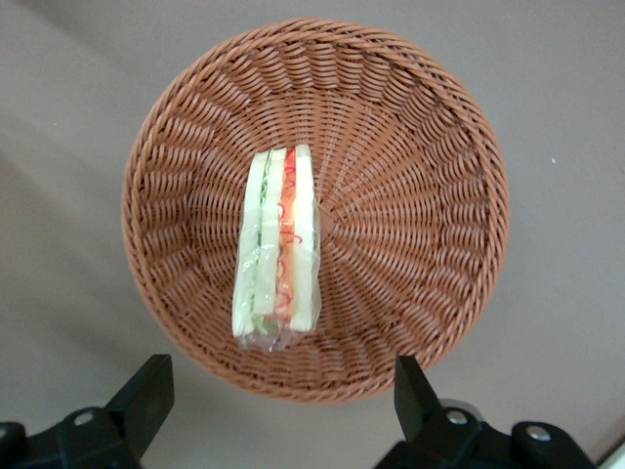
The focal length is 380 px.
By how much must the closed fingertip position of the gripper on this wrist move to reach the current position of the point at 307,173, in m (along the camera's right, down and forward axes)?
(0.006, -0.101, 0.113)

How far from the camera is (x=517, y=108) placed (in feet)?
1.044

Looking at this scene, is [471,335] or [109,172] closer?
[109,172]

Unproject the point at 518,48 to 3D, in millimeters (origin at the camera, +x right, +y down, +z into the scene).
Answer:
(167, -157, 310)

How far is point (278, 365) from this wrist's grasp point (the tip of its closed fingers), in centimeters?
17.3

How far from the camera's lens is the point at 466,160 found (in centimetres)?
28.3

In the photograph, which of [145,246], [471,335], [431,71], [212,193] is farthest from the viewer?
[471,335]

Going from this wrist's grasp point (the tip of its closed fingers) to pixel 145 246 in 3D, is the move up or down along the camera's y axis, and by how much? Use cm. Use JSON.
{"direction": "up", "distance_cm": 4.7}

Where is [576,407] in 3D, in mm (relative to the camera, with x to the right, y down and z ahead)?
(256, 165, 369)

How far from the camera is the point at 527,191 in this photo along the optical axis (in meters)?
0.331

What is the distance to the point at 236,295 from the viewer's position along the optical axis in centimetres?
23.4

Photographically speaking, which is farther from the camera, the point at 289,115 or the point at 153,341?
the point at 153,341

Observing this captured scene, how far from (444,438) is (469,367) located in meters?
0.301

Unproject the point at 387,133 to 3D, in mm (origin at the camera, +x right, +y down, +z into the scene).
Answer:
(59, -87, 311)

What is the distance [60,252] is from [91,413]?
0.300 metres

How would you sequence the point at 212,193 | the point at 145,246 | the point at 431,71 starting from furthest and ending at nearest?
the point at 212,193
the point at 145,246
the point at 431,71

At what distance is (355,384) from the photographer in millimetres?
308

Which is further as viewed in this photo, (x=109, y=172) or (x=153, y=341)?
(x=153, y=341)

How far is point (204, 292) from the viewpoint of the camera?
1.107 feet

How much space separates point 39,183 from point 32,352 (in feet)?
0.542

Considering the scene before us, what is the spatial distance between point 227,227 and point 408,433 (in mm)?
245

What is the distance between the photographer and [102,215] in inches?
13.41

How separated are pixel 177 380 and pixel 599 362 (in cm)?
40.7

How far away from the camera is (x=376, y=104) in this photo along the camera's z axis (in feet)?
1.017

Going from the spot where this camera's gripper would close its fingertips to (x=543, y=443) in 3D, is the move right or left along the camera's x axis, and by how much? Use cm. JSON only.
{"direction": "right", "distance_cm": 6.7}

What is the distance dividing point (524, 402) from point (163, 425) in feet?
1.180

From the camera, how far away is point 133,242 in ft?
0.968
